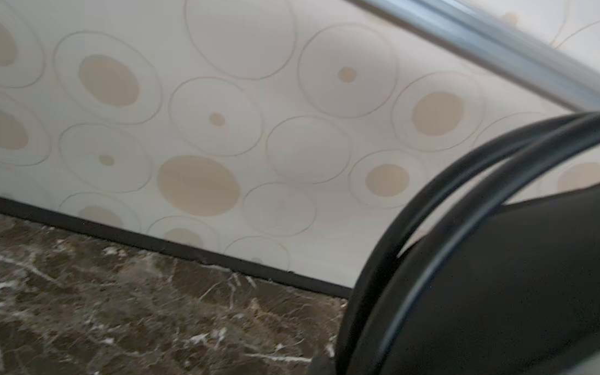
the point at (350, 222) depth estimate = 53.5cm
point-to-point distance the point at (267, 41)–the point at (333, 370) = 32.5cm
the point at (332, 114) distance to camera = 41.1cm
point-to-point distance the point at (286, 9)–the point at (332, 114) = 11.8cm
